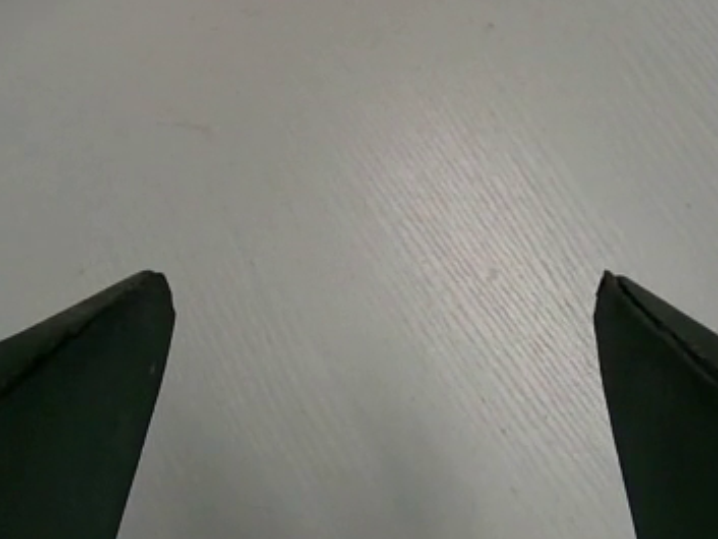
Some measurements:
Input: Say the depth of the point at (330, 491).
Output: About 32.1 centimeters
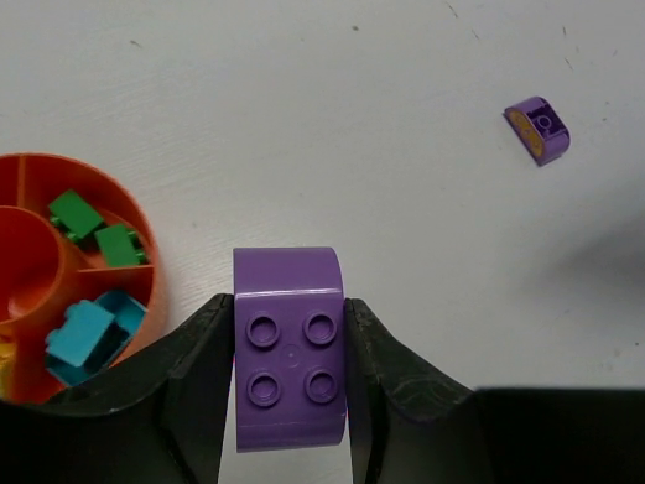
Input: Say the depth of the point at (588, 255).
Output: About 44.3 centimeters
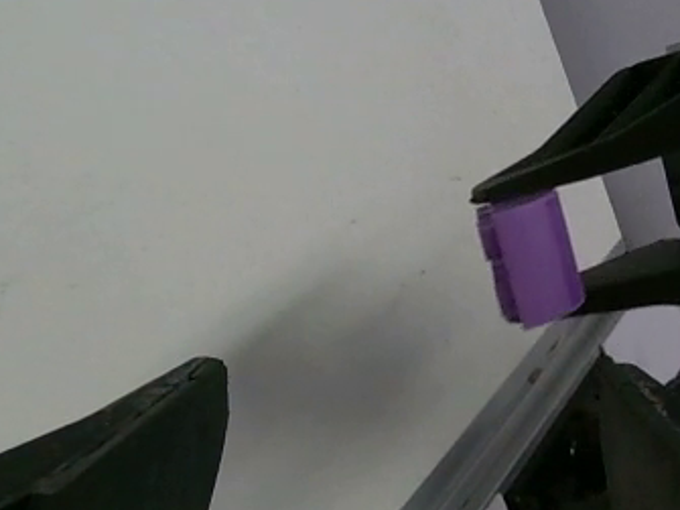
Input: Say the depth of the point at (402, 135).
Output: About 51.8 centimeters
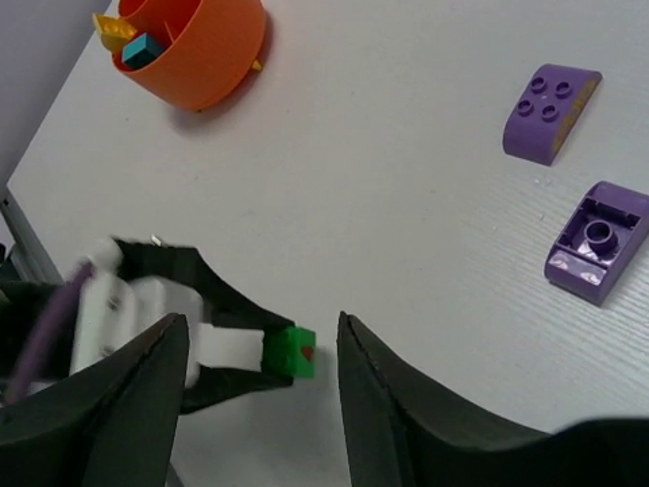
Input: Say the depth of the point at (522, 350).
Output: About 30.9 centimeters
